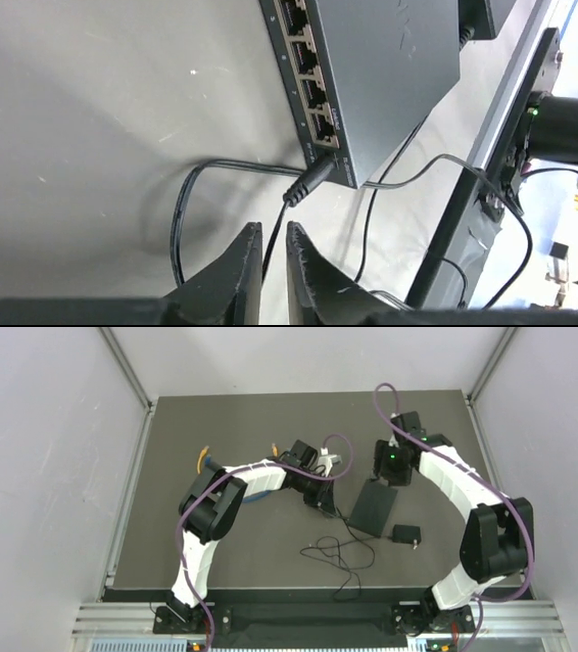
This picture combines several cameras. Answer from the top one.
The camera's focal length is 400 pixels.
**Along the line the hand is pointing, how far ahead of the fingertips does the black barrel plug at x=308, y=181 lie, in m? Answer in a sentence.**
Moving straight along its axis, the tool tip reaches the level of the black barrel plug at x=308, y=181 after 0.022 m.

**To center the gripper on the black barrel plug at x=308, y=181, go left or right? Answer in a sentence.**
The side of the gripper that the black barrel plug at x=308, y=181 is on is the right.

